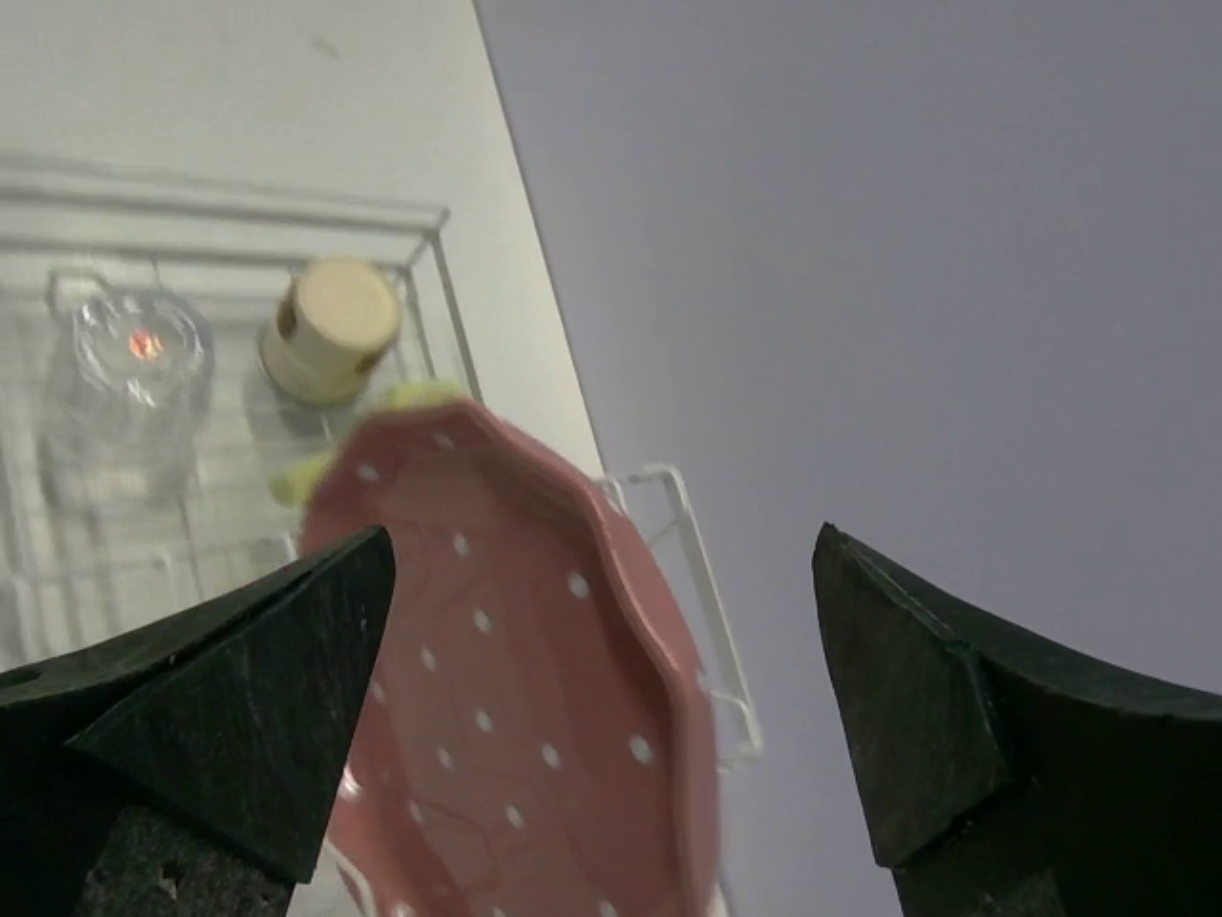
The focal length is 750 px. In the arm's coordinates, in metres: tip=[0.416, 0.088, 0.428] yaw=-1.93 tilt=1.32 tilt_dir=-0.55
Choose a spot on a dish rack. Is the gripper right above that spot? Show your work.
Dish rack: pixel (86, 577)
Where the gripper would land: (220, 683)
Error right in the image ≈ -0.081 m
Error up in the image ≈ 0.055 m
Image right, in the arm's axes = (cos(yaw), sin(yaw)) = (cos(-1.93), sin(-1.93)) = (-0.352, -0.936)
Image up, in the arm's axes = (-sin(yaw), cos(yaw)) = (0.936, -0.352)
Move = error right × image right + error up × image up = -0.081 × (-0.352, -0.936) + 0.055 × (0.936, -0.352) = (0.080, 0.056) m
Goal = tip + move = (0.416, 0.088) + (0.080, 0.056) = (0.496, 0.144) m
Distance to move = √(0.080² + 0.056²) = 0.098 m
Lined up (within 0.02 m)? 0.098 ≥ 0.02, so no
